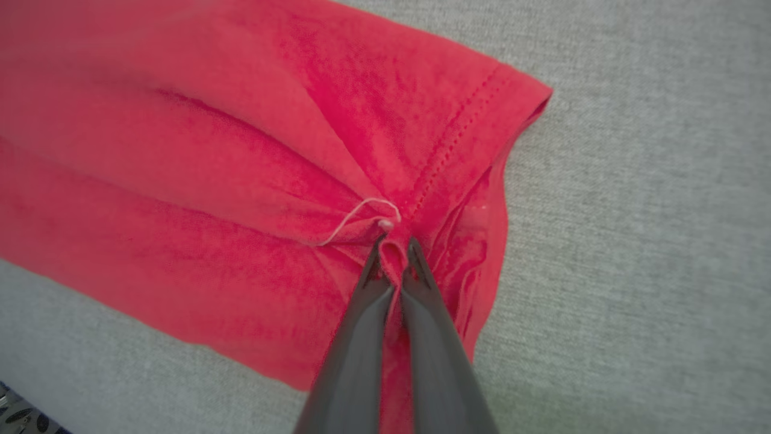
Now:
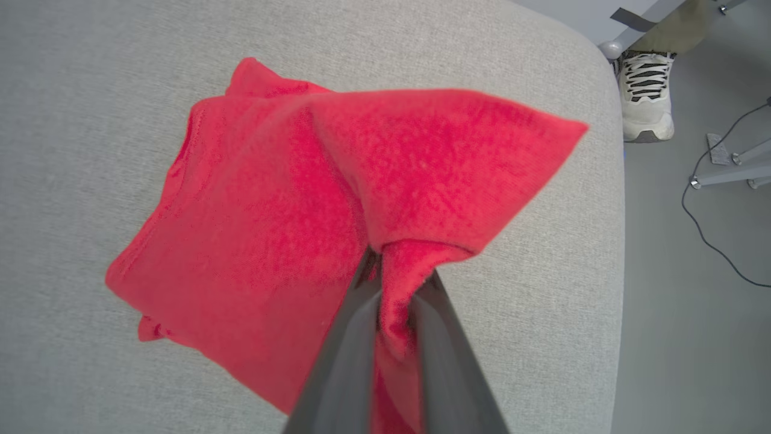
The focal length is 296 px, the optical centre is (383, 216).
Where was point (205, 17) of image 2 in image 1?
out of view
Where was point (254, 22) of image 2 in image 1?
out of view
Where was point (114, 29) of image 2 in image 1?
out of view
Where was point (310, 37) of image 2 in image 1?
out of view
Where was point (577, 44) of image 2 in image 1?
out of view
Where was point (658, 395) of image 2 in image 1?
out of view
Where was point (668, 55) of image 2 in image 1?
out of view
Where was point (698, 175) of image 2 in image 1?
out of view
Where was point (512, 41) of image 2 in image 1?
out of view
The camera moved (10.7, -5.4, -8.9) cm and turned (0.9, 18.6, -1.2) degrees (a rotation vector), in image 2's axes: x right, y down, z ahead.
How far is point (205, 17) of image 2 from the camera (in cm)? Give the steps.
In image 1: out of view, so can't triangulate
Depth by eye ≈ 23.5 cm
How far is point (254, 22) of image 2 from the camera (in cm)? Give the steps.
In image 1: out of view, so can't triangulate
Depth by eye ≈ 24.2 cm
